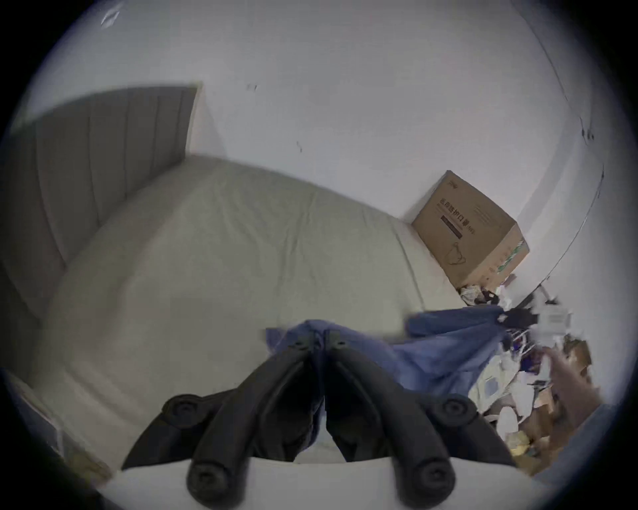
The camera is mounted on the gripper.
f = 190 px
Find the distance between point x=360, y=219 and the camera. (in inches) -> 35.4 inches
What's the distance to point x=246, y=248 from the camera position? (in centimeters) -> 47.0 centimeters
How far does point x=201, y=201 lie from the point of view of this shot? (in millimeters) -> 527 millimeters
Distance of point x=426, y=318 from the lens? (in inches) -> 18.8 inches
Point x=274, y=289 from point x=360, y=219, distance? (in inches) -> 24.5 inches
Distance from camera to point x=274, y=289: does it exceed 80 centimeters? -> nope
